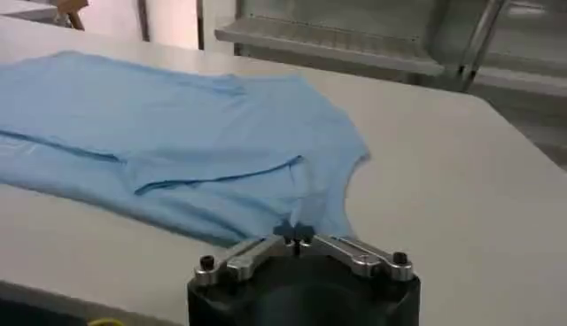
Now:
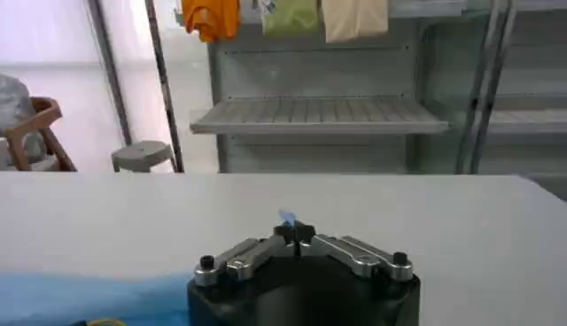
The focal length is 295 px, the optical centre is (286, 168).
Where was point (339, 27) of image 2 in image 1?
out of view
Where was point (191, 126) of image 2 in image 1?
[216, 31]
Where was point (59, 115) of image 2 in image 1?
[87, 4]
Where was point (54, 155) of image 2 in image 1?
hidden
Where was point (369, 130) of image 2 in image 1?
[374, 62]
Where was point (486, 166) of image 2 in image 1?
hidden
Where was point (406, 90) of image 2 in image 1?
[416, 36]
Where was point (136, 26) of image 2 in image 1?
out of view
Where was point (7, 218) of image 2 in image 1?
[90, 54]
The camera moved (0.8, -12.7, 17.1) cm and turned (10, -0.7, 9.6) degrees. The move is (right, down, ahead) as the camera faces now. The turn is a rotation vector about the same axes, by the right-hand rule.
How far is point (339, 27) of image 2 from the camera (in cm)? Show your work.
Same point in image 1: out of view, so can't triangulate
Estimated depth ~ 88.9 cm
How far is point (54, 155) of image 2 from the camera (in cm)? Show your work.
Same point in image 1: hidden, so can't triangulate
Estimated depth ~ 147.4 cm
